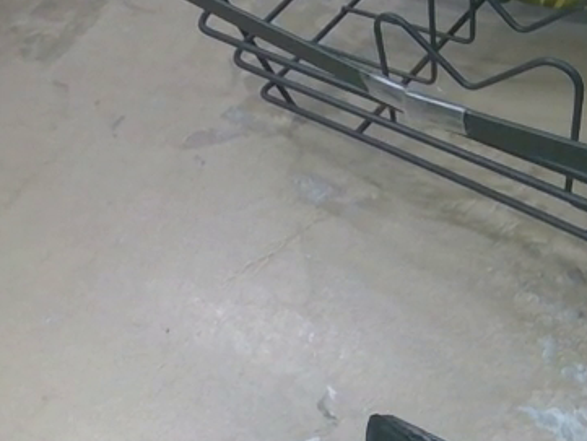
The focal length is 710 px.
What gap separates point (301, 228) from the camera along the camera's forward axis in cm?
34.7

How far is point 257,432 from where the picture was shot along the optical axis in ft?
0.954

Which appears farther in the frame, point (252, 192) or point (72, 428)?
point (252, 192)

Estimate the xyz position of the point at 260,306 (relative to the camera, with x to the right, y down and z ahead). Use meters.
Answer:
(-0.016, 0.040, 0.326)

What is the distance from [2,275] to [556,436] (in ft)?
0.925

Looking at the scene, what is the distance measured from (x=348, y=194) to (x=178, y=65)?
0.522 ft

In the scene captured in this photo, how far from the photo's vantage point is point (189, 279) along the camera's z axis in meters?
0.345

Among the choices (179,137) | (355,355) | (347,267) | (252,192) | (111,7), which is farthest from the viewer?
(111,7)

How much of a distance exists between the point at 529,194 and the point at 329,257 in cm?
8.9

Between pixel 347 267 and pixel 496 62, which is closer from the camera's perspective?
pixel 347 267

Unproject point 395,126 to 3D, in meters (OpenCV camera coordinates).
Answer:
(0.040, -0.039, 0.308)

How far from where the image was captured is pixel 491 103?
360 millimetres

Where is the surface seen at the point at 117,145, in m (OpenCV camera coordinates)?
(-0.106, -0.045, 0.414)

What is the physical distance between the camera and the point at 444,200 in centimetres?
33.6

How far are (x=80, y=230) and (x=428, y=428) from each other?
0.212 metres

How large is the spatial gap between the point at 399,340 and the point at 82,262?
0.171 m

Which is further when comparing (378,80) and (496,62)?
(496,62)

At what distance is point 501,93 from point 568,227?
98 mm

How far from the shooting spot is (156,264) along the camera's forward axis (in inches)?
13.95

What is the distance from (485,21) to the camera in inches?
15.49

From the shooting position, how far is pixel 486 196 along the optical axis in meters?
0.332

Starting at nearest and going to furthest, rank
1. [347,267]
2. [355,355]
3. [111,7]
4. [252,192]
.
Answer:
[355,355], [347,267], [252,192], [111,7]

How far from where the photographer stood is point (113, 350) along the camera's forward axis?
330mm
